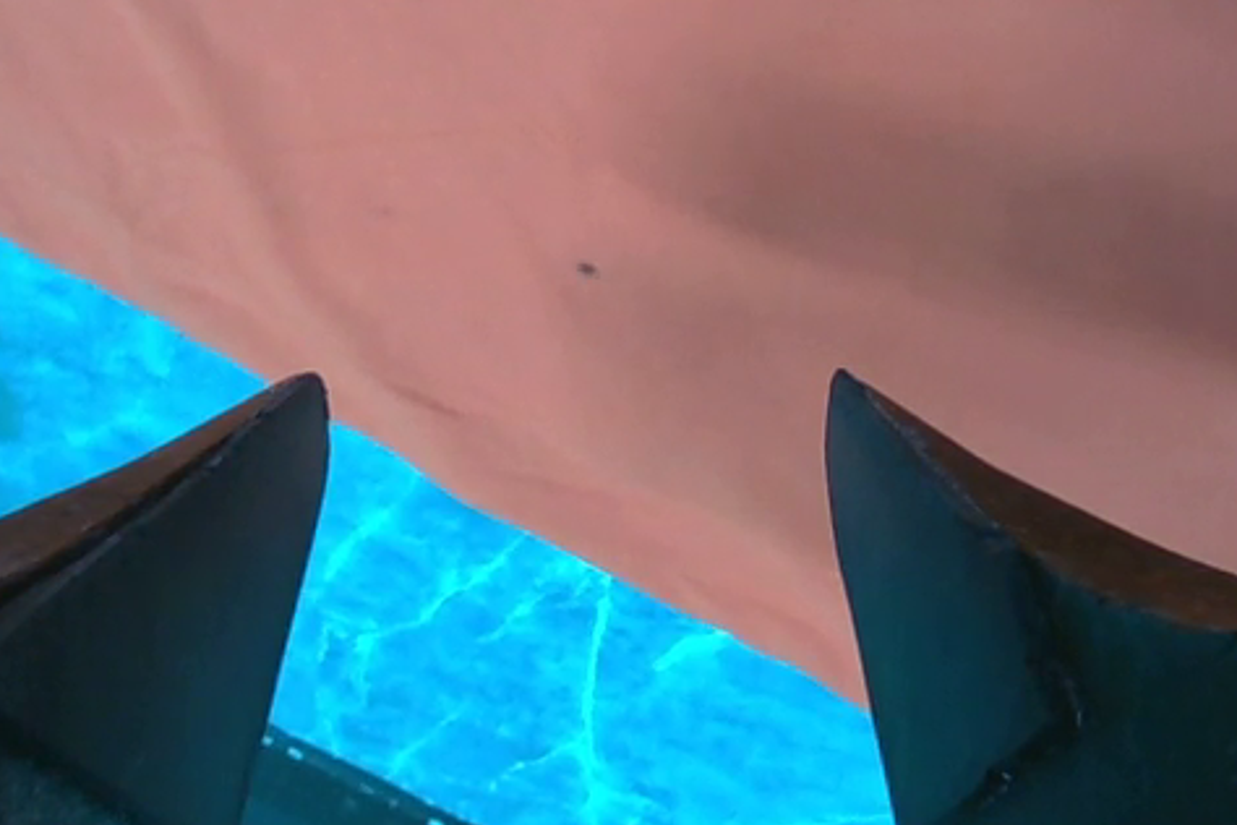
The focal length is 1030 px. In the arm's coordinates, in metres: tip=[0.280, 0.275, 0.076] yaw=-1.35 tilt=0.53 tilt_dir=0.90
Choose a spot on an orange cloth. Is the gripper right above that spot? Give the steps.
Orange cloth: at (567, 50)
Where the gripper would land: (693, 233)
Offset right in the picture ≈ -0.025 m
Offset up in the picture ≈ 0.034 m
Picture right, in the arm's axes = (cos(yaw), sin(yaw)) = (cos(-1.35), sin(-1.35)) = (0.219, -0.976)
Picture up, in the arm's axes = (-sin(yaw), cos(yaw)) = (0.976, 0.219)
Move = offset right · picture right + offset up · picture up = -0.025 · (0.219, -0.976) + 0.034 · (0.976, 0.219) = (0.028, 0.032) m
Goal = tip + move = (0.280, 0.275) + (0.028, 0.032) = (0.308, 0.307) m
Length of the move = √(0.028² + 0.032²) = 0.043 m
Lined up (within 0.02 m)? 0.043 ≥ 0.02, so no
